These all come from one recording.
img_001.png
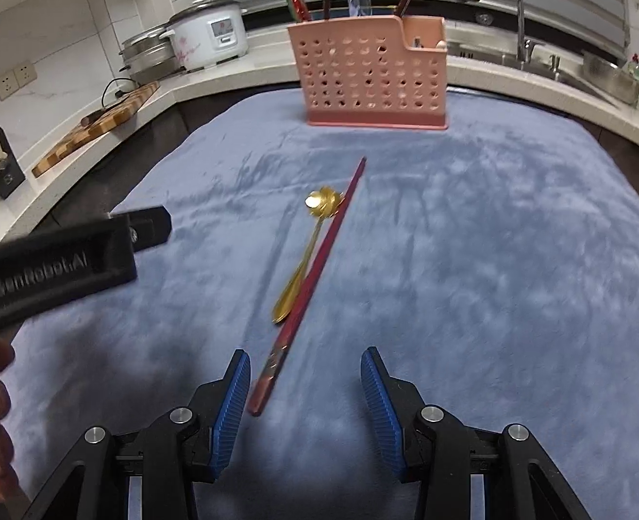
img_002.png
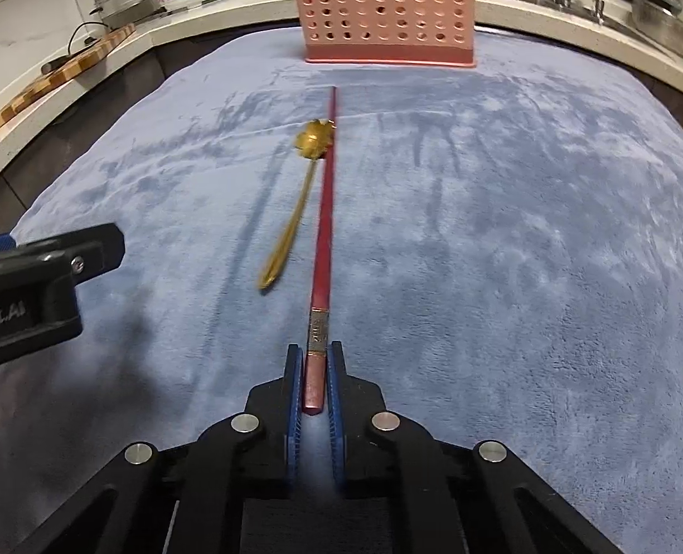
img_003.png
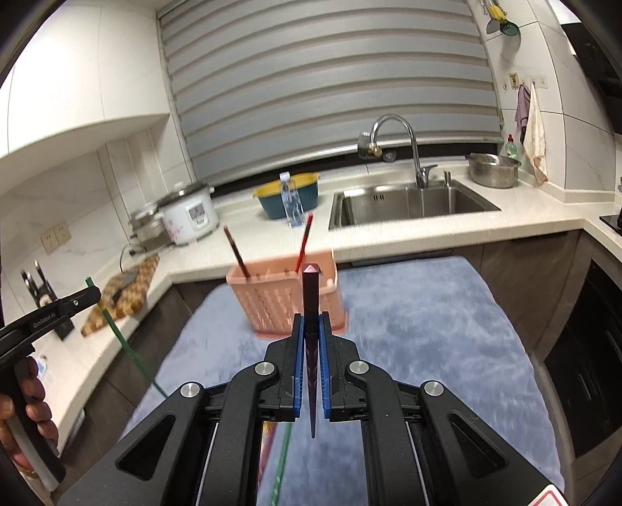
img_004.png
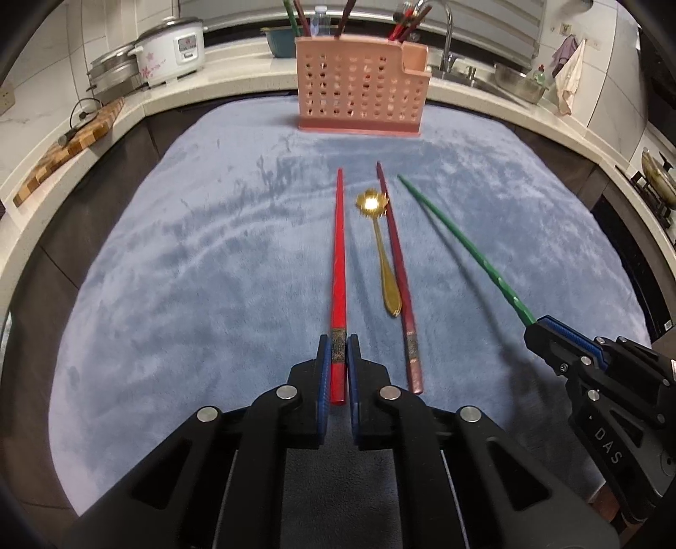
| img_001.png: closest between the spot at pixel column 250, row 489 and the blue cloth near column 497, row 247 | the spot at pixel column 250, row 489 |
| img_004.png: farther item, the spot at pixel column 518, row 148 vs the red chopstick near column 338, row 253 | the spot at pixel column 518, row 148 |
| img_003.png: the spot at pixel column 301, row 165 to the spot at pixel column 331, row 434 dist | 112.9 cm |
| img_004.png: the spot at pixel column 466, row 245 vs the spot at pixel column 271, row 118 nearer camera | the spot at pixel column 466, row 245 |
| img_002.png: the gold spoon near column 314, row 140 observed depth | 19.2 cm |
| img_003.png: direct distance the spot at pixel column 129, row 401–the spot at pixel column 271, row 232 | 73.7 cm |
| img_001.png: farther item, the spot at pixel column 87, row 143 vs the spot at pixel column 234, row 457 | the spot at pixel column 87, row 143 |
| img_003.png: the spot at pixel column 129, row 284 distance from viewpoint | 67.4 cm |
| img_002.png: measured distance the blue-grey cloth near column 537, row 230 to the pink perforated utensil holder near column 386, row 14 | 25.8 cm |
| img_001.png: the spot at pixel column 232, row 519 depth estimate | 9.5 cm |
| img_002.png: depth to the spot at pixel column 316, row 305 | 13.2 cm |
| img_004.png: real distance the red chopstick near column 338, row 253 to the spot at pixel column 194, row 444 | 15.6 cm |
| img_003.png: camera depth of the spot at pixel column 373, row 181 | 104.4 cm |
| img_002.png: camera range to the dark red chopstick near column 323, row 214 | 16.6 cm |
